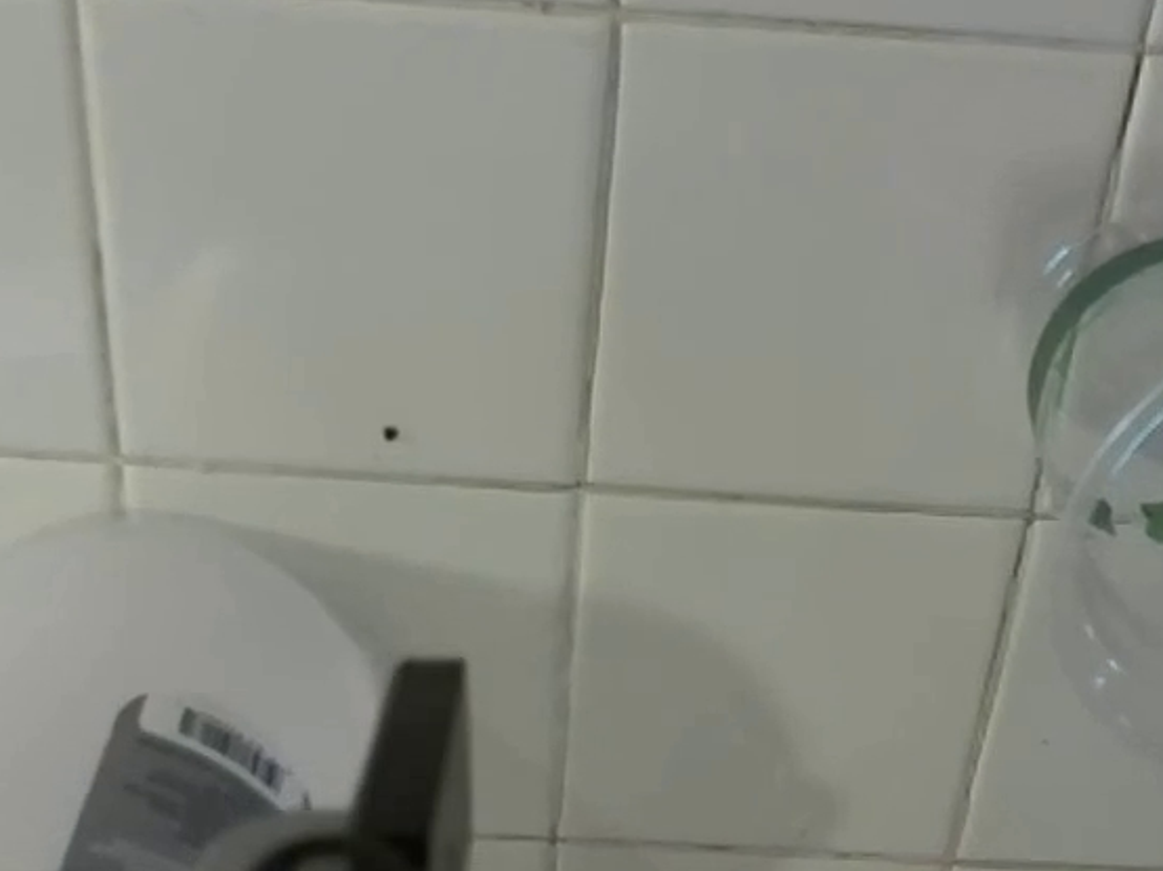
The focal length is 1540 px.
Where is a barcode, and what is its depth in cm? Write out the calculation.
Location: (225, 744)
Opposite edges: (181, 712), (282, 780)
Apparent size = √((282 - 181)² + (780 - 712)²) = 122 px
Real size ≈ 2.5 cm
Depth = focal length × real size / apparent size = 1540 × 2.5 / 122 = 31.6 cm
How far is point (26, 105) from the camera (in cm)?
33.1
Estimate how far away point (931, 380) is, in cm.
36.1
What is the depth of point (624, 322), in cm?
35.4
